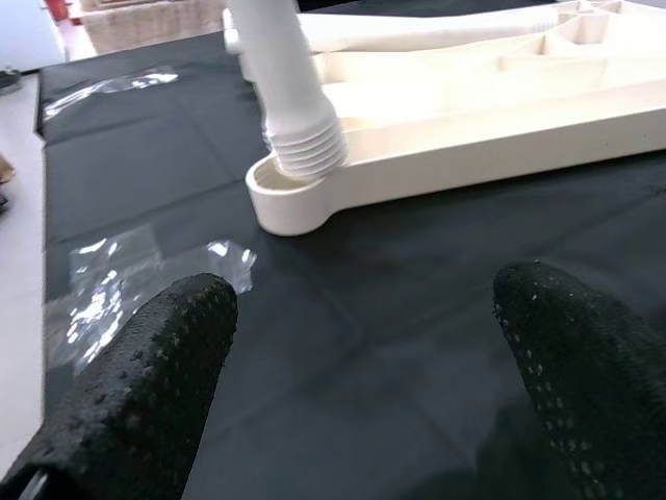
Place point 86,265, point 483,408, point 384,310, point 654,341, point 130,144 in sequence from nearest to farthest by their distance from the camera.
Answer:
point 654,341
point 483,408
point 384,310
point 86,265
point 130,144

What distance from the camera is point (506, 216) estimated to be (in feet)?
0.85

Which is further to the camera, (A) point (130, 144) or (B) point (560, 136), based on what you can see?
(A) point (130, 144)

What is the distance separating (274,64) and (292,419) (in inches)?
6.48

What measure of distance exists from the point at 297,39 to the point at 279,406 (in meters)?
0.17

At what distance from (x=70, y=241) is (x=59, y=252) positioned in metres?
0.01

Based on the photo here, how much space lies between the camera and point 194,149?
1.235 ft

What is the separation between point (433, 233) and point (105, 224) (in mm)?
229

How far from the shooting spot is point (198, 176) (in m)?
0.34

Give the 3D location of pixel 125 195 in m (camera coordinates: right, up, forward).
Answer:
(-0.164, 0.042, 0.328)

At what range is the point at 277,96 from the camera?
212mm

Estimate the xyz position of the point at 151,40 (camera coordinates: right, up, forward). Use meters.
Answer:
(-0.470, 0.537, 1.073)

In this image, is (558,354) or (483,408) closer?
(558,354)

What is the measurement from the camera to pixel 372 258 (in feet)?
0.80

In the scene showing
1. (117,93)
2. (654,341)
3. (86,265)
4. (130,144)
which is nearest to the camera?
(654,341)

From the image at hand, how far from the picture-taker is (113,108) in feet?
1.53

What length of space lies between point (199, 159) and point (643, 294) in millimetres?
326

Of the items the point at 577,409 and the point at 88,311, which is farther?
the point at 88,311

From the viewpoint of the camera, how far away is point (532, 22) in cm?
42.5

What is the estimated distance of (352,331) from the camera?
0.21m

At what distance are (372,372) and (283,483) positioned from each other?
0.193 ft

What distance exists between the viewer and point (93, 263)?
270mm

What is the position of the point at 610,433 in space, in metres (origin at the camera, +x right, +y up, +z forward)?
(0.042, -0.028, 0.063)
